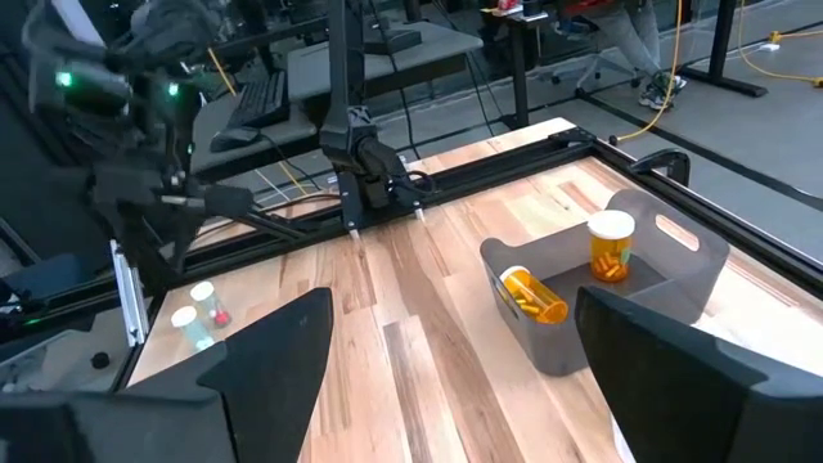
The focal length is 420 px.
how far to the white cap seen at (610, 224) from the fingertips
No need to be exact.
Approximately 0.38 meters.
